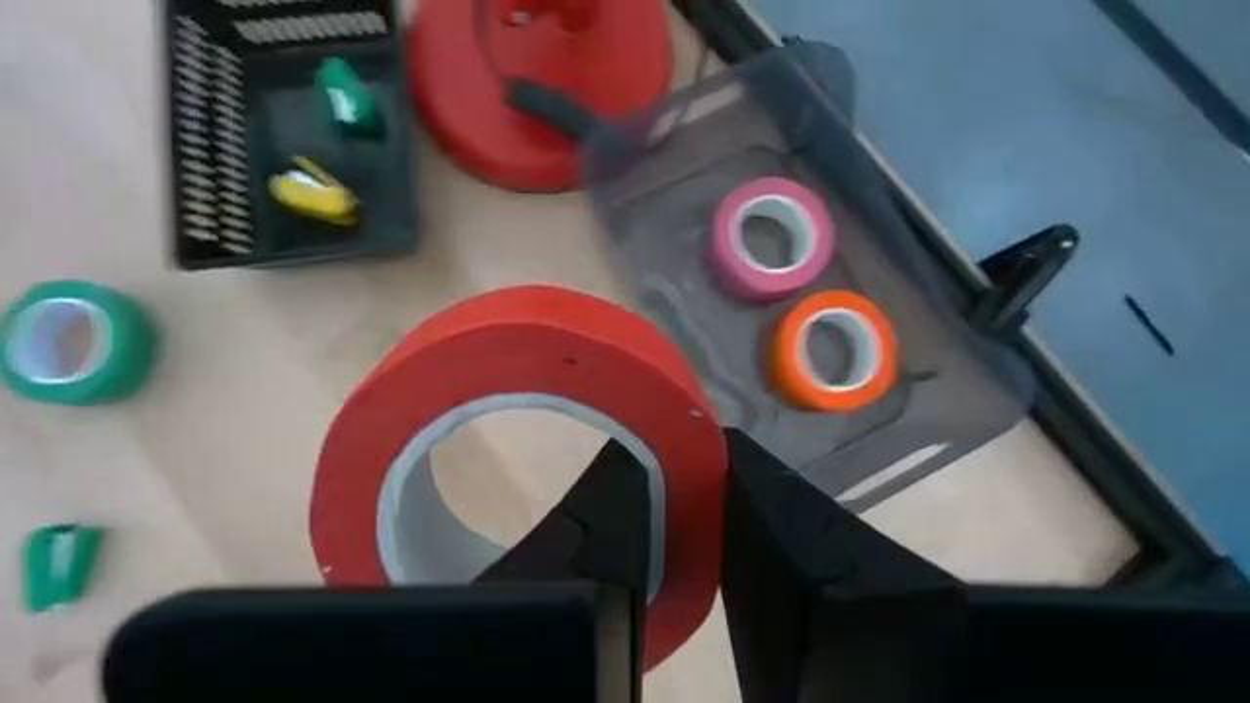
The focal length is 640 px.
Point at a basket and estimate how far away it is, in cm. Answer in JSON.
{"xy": [249, 47], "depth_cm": 35.0}
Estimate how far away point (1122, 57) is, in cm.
137.1
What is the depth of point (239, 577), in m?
0.32
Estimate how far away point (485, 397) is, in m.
0.09
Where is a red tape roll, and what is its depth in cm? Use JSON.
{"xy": [536, 340], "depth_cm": 8.3}
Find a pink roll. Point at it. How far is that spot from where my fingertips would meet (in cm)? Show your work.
Where the fingertips would meet: at (684, 456), depth ~ 10.9 cm
Pink roll: at (774, 198), depth ~ 33.3 cm
Ahead = object depth - fingertip depth = 33.3 - 10.9 = 22.4 cm
Right of the fingertips ~ 6.9 cm
Down from the fingertips ~ -9.7 cm
Distance = sqrt(ahead**2 + right**2 + down**2) = sqrt(22.4**2 + 6.9**2 + (-9.7)**2) = 25.4 cm
